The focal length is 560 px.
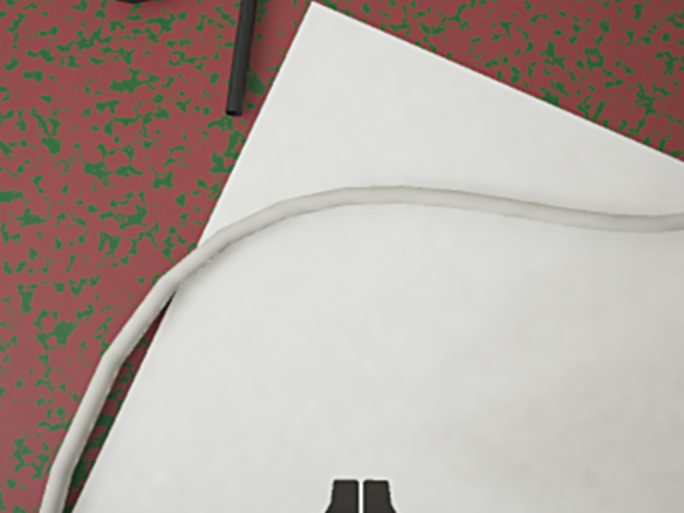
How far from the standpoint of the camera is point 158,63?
0.188 metres

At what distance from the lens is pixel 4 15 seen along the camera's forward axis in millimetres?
186

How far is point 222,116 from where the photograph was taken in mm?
187

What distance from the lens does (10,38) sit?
0.185 metres

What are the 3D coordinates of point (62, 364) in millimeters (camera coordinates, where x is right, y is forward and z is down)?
(-86, 174, 33)

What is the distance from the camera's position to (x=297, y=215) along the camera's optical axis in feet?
0.605

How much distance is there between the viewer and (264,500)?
6.81 inches

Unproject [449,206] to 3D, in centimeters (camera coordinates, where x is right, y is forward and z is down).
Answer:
(3.5, 18.4, -1.7)

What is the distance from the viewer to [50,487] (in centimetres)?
16.4

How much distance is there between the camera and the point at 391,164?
0.189 metres

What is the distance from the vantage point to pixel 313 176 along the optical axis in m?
0.186

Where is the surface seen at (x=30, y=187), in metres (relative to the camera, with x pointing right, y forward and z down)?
(-0.100, 0.180, -0.022)
